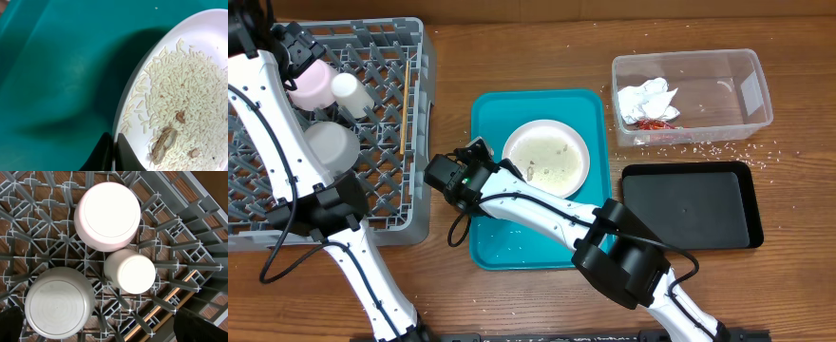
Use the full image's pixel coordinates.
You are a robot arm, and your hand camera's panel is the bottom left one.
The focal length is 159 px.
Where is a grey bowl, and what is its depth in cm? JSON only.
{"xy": [60, 309], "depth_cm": 23.5}
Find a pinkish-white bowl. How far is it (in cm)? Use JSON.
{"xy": [108, 216], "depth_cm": 24.3}
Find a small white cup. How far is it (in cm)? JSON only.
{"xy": [130, 271], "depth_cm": 22.4}
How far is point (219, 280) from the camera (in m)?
0.317
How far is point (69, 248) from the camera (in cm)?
32.0
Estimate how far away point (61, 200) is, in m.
0.324
